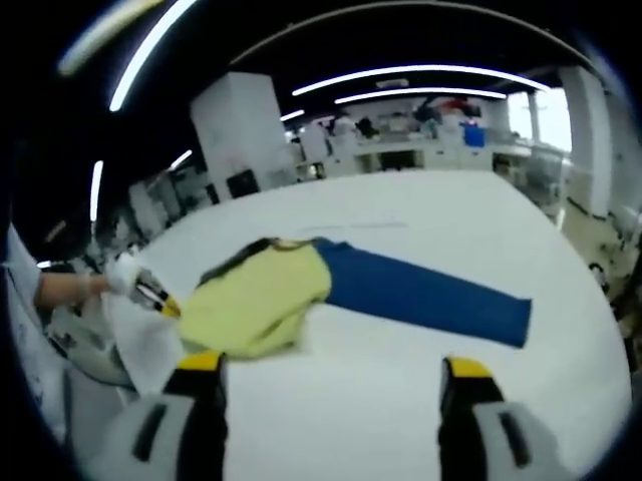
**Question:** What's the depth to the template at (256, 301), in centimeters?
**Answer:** 35.1 centimeters

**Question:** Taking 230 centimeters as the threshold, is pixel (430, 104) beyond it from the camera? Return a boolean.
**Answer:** true

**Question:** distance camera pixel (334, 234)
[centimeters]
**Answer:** 50.3 centimeters

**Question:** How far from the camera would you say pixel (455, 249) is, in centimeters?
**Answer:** 34.9 centimeters

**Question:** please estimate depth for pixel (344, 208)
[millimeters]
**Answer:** 633 millimeters

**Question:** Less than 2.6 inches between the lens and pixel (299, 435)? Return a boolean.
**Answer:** false

